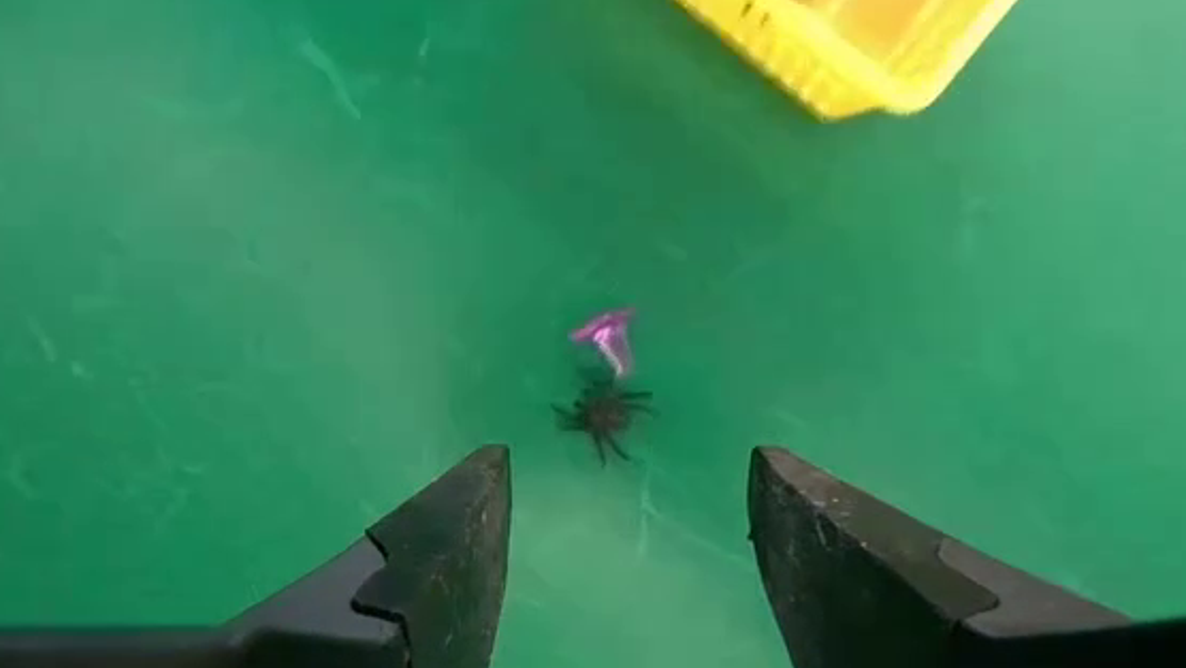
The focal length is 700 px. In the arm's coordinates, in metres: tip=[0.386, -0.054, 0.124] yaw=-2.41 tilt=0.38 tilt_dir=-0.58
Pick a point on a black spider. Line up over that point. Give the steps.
Black spider: at (606, 406)
Going straight down, the gripper lands at: (650, 425)
Offset right in the picture ≈ -0.015 m
Offset up in the picture ≈ 0.006 m
Picture right, in the arm's axes = (cos(yaw), sin(yaw)) = (cos(-2.41), sin(-2.41)) = (-0.744, -0.668)
Picture up, in the arm's axes = (-sin(yaw), cos(yaw)) = (0.668, -0.744)
Move = offset right · picture right + offset up · picture up = -0.015 · (-0.744, -0.668) + 0.006 · (0.668, -0.744) = (0.015, 0.006) m
Target = tip + move = (0.386, -0.054) + (0.015, 0.006) = (0.401, -0.048) m
Length of the move = √(0.015² + 0.006²) = 0.016 m
Lined up before moving (within 0.02 m)? 0.016 < 0.02, so yes
